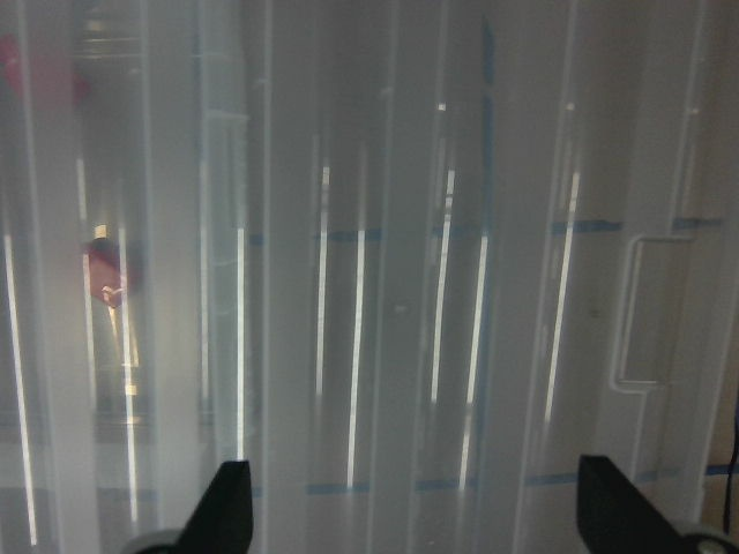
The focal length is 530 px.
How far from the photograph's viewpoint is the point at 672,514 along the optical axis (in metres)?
0.513

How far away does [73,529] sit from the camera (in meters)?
0.501

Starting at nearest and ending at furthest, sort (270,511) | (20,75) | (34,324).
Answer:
(20,75)
(34,324)
(270,511)

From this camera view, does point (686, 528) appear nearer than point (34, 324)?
No

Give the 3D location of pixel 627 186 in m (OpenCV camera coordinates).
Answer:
(0.213, -0.074, 0.453)

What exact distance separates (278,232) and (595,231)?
0.272 metres

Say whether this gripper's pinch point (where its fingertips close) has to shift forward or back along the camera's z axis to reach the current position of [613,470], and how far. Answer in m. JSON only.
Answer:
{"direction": "back", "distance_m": 0.028}

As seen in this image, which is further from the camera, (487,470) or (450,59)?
(487,470)

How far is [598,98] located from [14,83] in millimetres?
472

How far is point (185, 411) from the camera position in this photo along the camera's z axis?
0.474 metres

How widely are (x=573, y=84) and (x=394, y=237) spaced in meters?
0.192

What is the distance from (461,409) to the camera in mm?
491

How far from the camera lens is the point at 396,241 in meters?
0.461

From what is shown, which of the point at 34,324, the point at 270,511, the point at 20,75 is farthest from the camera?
the point at 270,511

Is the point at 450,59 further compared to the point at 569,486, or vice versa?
the point at 569,486

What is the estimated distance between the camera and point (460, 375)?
484 mm

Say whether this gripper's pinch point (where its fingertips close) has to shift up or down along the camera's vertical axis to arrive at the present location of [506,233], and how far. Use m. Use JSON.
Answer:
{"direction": "up", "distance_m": 0.094}

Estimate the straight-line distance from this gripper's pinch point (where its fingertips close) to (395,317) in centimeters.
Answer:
31.5

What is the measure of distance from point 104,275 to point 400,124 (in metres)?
0.280

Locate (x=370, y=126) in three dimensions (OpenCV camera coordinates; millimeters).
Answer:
(-5, -122, 442)

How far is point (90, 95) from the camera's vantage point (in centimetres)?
42.7

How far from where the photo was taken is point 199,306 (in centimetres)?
45.8

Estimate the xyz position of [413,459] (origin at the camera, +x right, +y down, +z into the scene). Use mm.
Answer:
(35, 175, 500)

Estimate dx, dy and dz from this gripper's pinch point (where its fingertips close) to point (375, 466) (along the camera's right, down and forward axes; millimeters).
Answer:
(-11, 121, 341)

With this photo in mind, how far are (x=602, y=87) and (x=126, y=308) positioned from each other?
0.440 metres

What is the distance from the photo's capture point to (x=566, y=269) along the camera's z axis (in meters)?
0.467

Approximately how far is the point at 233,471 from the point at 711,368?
489 millimetres
